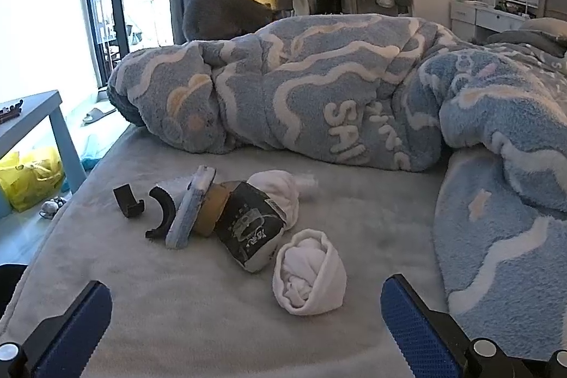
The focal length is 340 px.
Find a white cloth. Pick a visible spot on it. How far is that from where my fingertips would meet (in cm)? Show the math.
Where the fingertips would meet: pixel (247, 275), depth ≈ 12.9 cm
White cloth: pixel (308, 272), depth ≈ 24.0 cm
Forward = object depth − fingertip depth = 24.0 − 12.9 = 11.1 cm
Right of the fingertips ≈ 4.6 cm
Down from the fingertips ≈ 2.9 cm
Total distance = √(forward² + right² + down²) = √(11.1² + 4.6² + 2.9²) = 12.4 cm
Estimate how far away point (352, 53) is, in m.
0.442
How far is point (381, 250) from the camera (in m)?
0.297
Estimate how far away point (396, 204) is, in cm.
36.6
